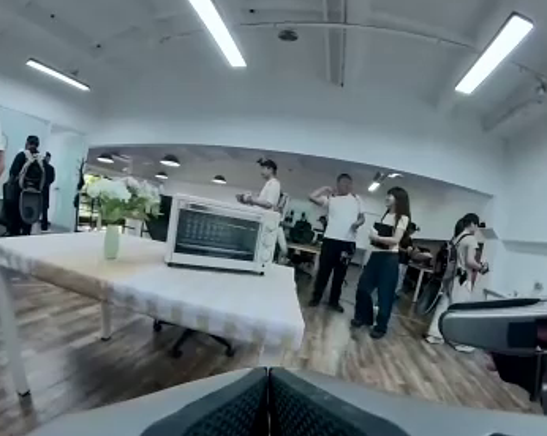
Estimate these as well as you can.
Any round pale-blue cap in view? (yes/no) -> No.
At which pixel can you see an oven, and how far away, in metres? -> <223, 234>, 0.96 meters
